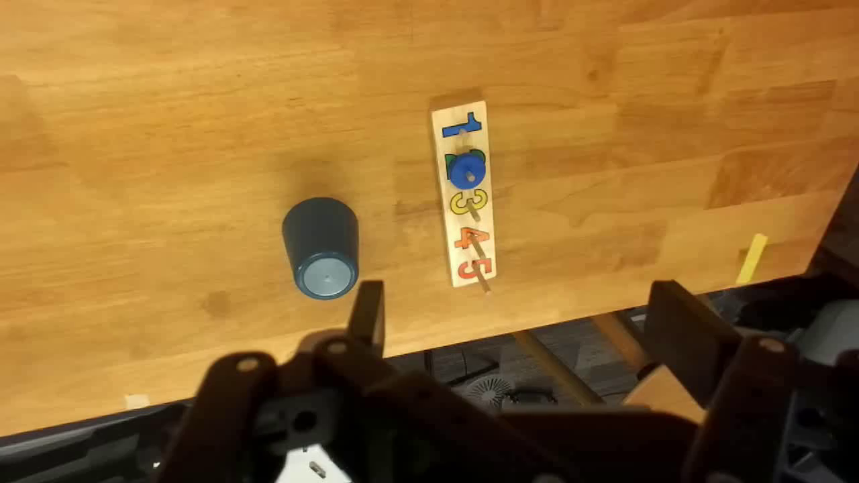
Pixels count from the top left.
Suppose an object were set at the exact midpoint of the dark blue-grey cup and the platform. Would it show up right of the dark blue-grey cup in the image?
yes

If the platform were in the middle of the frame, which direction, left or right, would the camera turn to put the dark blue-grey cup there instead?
left

